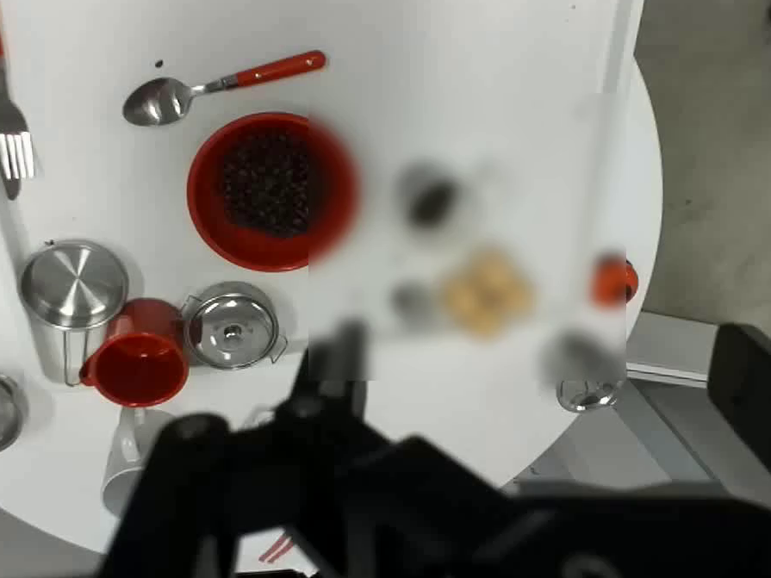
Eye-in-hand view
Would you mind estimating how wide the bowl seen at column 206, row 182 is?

16.4 centimeters.

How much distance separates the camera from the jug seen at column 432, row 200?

71.4 centimeters.

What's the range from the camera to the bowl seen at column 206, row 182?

62.6 centimeters.

